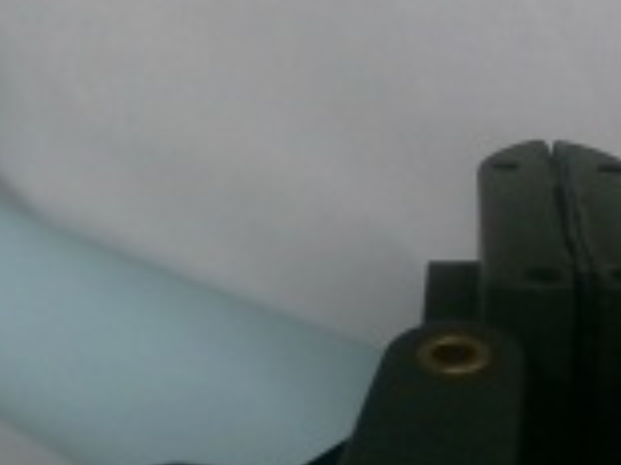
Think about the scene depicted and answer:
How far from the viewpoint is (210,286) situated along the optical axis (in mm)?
122

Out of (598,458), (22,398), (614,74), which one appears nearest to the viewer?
(598,458)

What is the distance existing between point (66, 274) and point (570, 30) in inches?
3.43

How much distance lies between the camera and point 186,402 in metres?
0.095

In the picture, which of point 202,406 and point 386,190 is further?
point 386,190

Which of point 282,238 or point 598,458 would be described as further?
point 282,238

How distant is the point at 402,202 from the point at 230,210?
0.081 ft

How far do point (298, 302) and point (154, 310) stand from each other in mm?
28

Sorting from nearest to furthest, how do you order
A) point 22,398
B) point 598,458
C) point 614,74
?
point 598,458
point 22,398
point 614,74

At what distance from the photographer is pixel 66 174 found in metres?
0.133

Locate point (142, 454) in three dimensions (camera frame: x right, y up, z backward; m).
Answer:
(-0.016, -0.022, -0.094)

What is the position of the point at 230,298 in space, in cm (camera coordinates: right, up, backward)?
(-0.9, -0.8, -11.1)

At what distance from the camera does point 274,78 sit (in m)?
0.138

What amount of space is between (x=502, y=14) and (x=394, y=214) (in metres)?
0.041

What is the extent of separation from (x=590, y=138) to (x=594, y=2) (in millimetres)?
27

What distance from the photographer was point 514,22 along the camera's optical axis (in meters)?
0.140

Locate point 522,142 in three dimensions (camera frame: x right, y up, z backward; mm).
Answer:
(32, 14, -129)

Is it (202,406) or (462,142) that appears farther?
(462,142)

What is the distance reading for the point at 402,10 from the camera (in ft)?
0.465

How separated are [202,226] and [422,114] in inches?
1.45

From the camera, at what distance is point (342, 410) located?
0.310ft

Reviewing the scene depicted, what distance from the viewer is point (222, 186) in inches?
5.14

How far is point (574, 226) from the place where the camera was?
8.7cm
